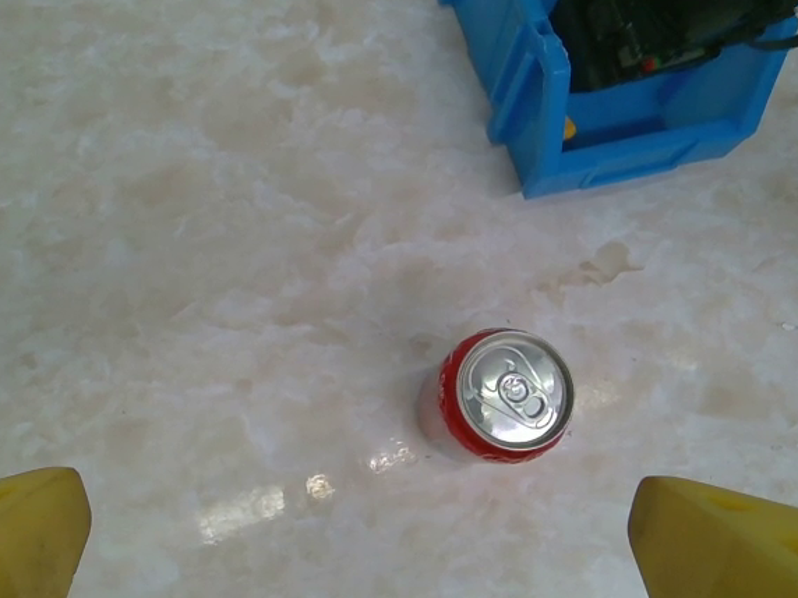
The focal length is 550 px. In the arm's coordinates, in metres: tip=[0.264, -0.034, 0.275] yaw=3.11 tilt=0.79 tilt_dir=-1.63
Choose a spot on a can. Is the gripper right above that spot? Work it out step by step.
Can: pixel (507, 396)
Going straight down, the gripper lands at: (345, 494)
Error right in the picture ≈ 0.072 m
Error up in the picture ≈ 0.042 m
Picture right, in the arm's axes = (cos(yaw), sin(yaw)) = (cos(3.11), sin(3.11)) = (-1.000, 0.032)
Picture up, in the arm's axes = (-sin(yaw), cos(yaw)) = (-0.032, -1.000)
Move = error right × picture right + error up × picture up = 0.072 × (-1.000, 0.032) + 0.042 × (-0.032, -1.000) = (-0.073, -0.040) m
New position = tip + move = (0.264, -0.034) + (-0.073, -0.040) = (0.191, -0.074) m
Distance to move = √((-0.073)² + (-0.040)²) = 0.083 m
Lined up (within 0.02 m)? 0.083 ≥ 0.02, so no
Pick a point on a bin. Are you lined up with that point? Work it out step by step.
Bin: pixel (533, 75)
Going straight down, the gripper lands at: (345, 494)
Error right in the picture ≈ 0.112 m
Error up in the picture ≈ 0.242 m
Picture right, in the arm's axes = (cos(yaw), sin(yaw)) = (cos(3.11), sin(3.11)) = (-1.000, 0.032)
Picture up, in the arm's axes = (-sin(yaw), cos(yaw)) = (-0.032, -1.000)
Move = error right × picture right + error up × picture up = 0.112 × (-1.000, 0.032) + 0.242 × (-0.032, -1.000) = (-0.120, -0.238) m
New position = tip + move = (0.264, -0.034) + (-0.120, -0.238) = (0.144, -0.272) m
Distance to move = √((-0.120)² + (-0.238)²) = 0.267 m
Lined up (within 0.02 m)? 0.267 ≥ 0.02, so no
